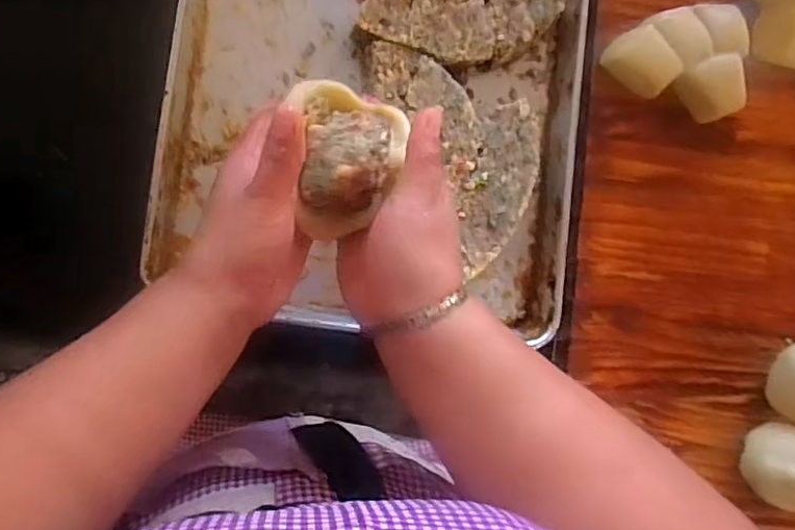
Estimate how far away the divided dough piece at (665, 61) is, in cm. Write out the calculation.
Endpoints: (599, 57), (747, 57)
Real span: about 14.6 cm
Span in pixels = 747 - 599 = 148 px
Focal length: about 600 px
Distance = focal length * real span / span in pixels = 600 * 14.6 / 148 = 59.2 cm
